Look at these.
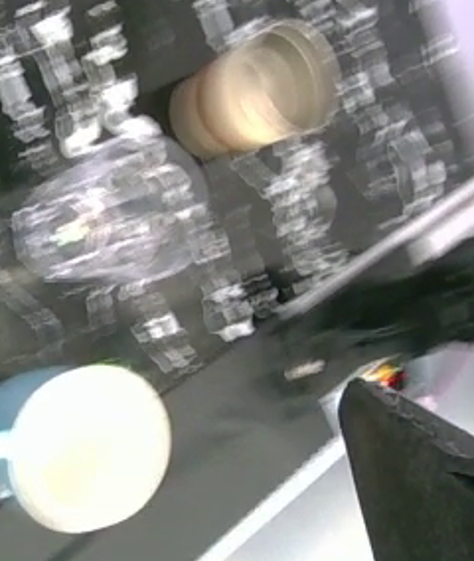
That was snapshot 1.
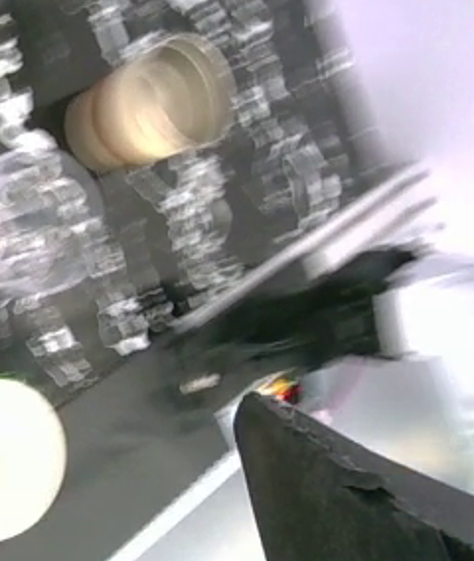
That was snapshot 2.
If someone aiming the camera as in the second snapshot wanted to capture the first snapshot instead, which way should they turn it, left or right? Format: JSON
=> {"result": "left"}
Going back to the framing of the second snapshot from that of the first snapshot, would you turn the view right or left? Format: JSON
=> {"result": "right"}
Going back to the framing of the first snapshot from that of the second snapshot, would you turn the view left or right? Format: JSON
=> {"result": "left"}
